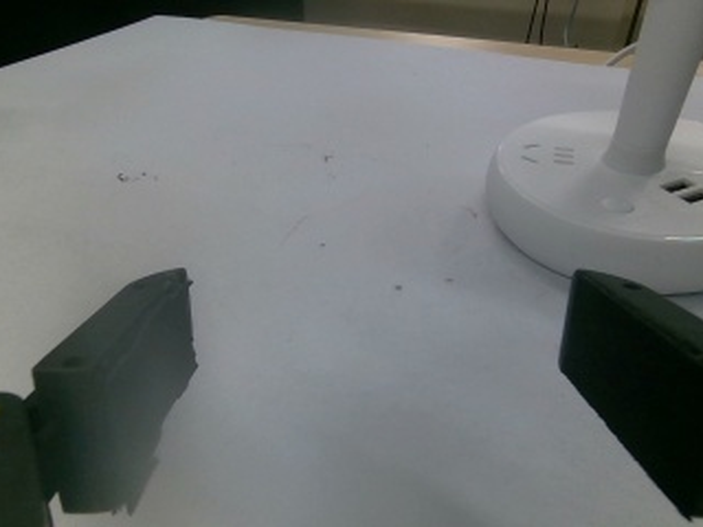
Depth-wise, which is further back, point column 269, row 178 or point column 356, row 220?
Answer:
point column 269, row 178
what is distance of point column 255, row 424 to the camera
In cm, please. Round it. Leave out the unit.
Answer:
15
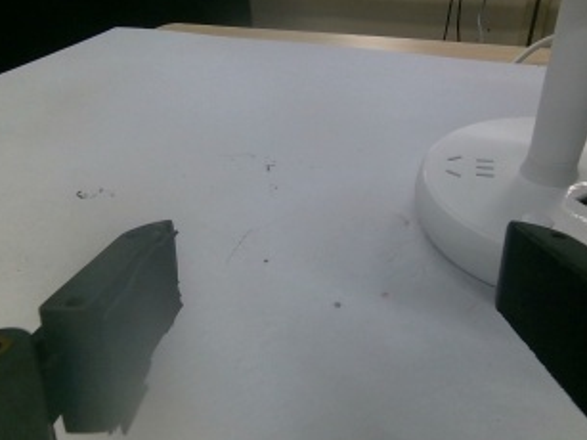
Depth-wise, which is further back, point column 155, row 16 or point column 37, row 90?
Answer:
point column 155, row 16
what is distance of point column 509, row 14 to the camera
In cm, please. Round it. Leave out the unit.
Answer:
124
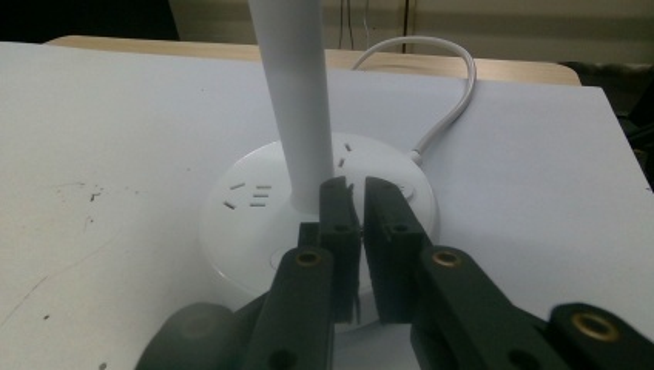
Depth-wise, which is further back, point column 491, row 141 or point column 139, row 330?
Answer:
point column 491, row 141
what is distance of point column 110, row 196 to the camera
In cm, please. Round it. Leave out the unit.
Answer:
22
